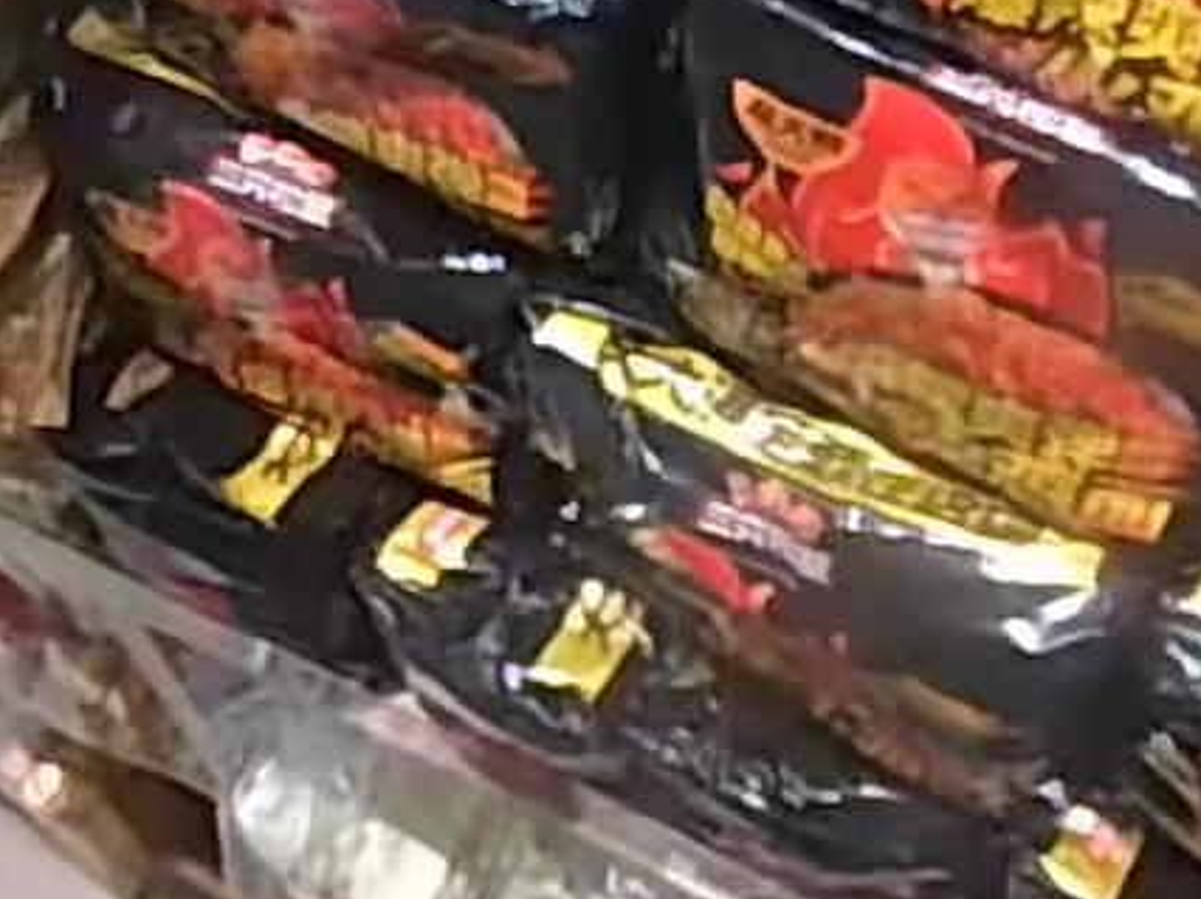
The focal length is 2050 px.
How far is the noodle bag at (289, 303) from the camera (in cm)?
70.7
